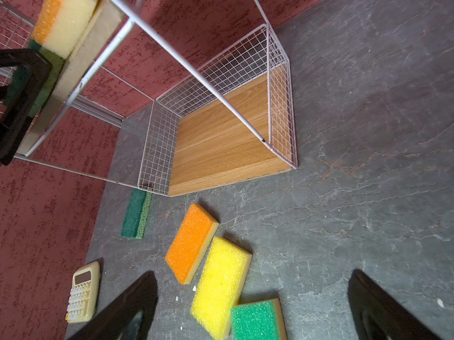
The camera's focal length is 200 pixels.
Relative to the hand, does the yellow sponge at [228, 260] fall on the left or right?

Left.

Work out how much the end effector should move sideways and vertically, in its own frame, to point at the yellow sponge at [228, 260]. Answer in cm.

Left by 2.9 centimeters, down by 15.9 centimeters.

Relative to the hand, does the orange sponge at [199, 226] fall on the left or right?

Left.

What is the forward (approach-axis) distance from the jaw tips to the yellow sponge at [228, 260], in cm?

14.8 centimeters.

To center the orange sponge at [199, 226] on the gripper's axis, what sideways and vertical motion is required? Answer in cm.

Left by 8.6 centimeters, down by 15.4 centimeters.

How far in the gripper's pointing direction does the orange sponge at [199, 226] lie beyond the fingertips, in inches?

8.4 inches.

